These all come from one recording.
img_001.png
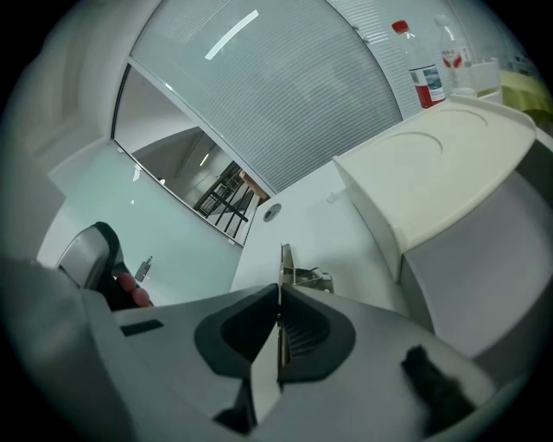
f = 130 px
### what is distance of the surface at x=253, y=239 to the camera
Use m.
0.37 m.

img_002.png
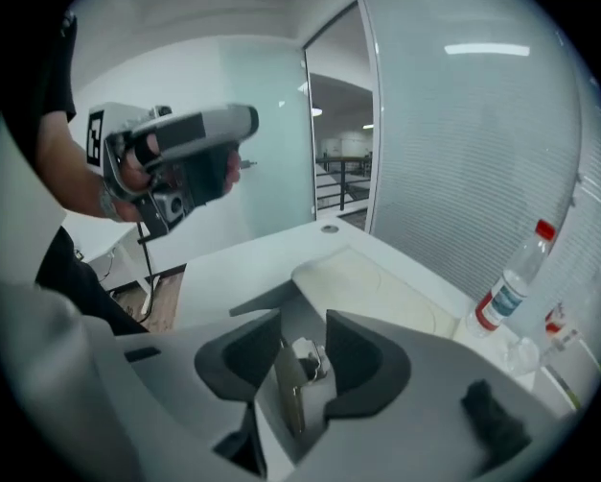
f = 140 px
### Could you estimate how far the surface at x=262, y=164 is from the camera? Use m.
1.42 m.

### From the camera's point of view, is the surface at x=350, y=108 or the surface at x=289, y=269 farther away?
The surface at x=350, y=108.

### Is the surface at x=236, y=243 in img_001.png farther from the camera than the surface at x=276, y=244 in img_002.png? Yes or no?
Yes.

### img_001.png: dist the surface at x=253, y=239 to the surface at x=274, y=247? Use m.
0.10 m.

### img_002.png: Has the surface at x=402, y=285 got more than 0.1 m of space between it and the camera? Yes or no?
Yes.

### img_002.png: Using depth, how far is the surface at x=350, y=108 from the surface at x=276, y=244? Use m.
3.60 m.

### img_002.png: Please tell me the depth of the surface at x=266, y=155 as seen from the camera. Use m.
1.39 m.

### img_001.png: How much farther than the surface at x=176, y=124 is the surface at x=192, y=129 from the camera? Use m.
0.35 m.

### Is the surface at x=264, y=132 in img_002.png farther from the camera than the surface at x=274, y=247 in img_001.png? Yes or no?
Yes.

